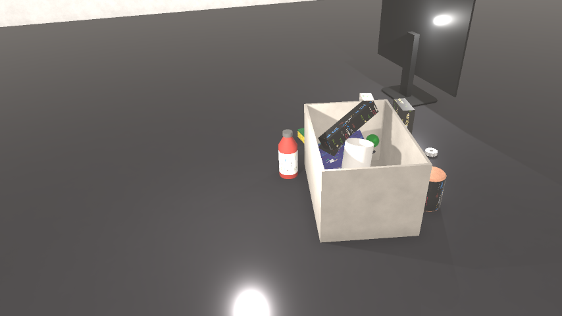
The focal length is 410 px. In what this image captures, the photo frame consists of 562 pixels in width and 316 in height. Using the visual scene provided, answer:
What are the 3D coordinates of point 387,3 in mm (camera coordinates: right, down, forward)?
(481, -693, 1850)

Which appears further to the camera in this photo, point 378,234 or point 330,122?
point 330,122

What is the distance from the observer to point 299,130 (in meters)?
1.528

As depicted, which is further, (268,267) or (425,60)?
(425,60)

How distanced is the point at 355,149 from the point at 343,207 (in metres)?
0.181

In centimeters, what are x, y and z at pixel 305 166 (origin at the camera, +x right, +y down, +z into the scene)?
(8.1, 2.9, 134.9)

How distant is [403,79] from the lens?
1.802m

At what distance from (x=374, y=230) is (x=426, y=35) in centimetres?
94.7

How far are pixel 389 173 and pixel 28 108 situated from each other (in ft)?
5.484

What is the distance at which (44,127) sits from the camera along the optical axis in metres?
1.693

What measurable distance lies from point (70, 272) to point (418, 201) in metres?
0.868

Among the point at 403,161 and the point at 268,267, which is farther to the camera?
the point at 403,161

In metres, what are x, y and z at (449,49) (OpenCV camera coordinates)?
(0.625, -0.403, 1.520)

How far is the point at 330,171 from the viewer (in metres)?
0.951

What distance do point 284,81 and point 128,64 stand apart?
943 mm

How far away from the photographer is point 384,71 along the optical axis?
2.115m

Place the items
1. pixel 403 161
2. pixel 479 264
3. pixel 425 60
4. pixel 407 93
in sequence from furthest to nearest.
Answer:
pixel 407 93, pixel 425 60, pixel 403 161, pixel 479 264

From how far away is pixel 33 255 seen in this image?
3.489 ft

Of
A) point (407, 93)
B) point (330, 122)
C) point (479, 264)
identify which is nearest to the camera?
point (479, 264)

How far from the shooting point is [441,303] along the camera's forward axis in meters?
0.891

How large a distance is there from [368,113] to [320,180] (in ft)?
0.997

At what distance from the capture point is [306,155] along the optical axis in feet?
4.271

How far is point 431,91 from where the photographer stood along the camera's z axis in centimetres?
187.2
